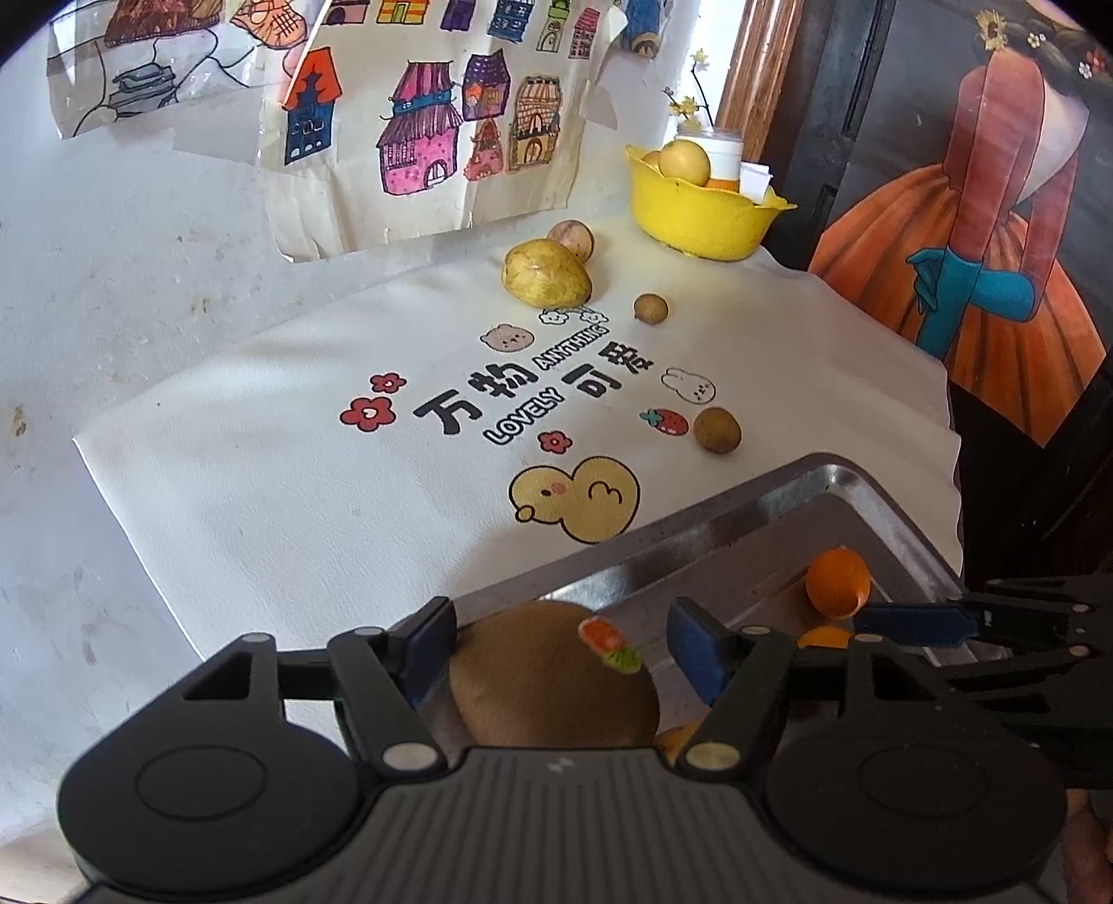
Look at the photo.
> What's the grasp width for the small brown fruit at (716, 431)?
Roughly 0.030 m
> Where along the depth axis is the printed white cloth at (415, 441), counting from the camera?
Roughly 0.268 m
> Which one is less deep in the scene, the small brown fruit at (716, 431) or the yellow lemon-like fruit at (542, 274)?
The small brown fruit
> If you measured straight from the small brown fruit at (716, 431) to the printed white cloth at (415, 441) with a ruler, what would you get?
Roughly 0.173 m
